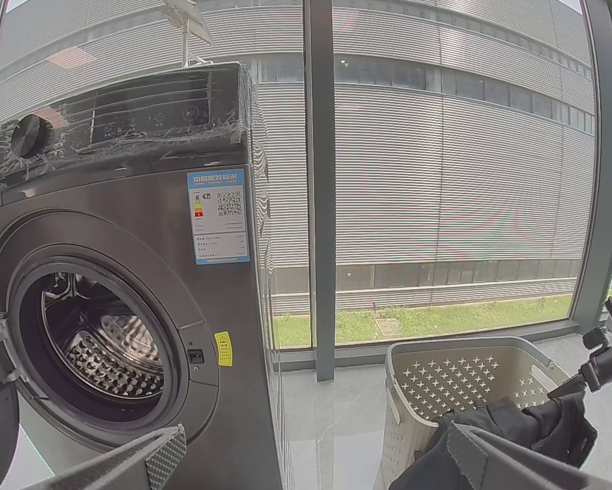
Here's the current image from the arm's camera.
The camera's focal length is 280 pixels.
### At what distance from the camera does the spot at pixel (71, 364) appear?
Maybe 43.8 centimeters.

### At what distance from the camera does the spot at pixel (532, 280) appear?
Maybe 114.0 centimeters.

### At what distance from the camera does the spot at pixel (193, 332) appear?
Maybe 36.0 centimeters.

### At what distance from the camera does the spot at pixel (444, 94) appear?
Maybe 94.1 centimeters.

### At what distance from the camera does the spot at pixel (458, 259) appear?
Maybe 108.3 centimeters.

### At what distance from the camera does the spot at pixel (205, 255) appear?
Maybe 33.4 centimeters.

